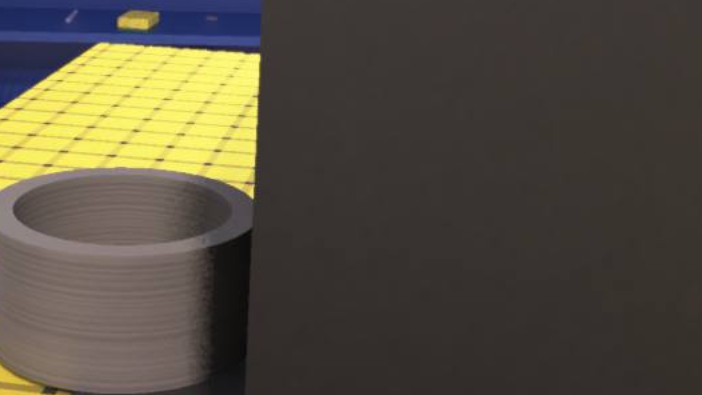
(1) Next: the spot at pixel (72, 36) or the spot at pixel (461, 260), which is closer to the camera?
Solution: the spot at pixel (461, 260)
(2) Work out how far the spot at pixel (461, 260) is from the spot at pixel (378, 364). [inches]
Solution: 1.2 inches
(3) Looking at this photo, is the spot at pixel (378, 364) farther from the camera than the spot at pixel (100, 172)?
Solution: no
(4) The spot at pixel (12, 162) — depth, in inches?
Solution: 24.7 inches
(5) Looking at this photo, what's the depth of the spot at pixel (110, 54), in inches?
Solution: 35.4 inches
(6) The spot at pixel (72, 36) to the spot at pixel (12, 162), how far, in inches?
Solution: 65.3 inches
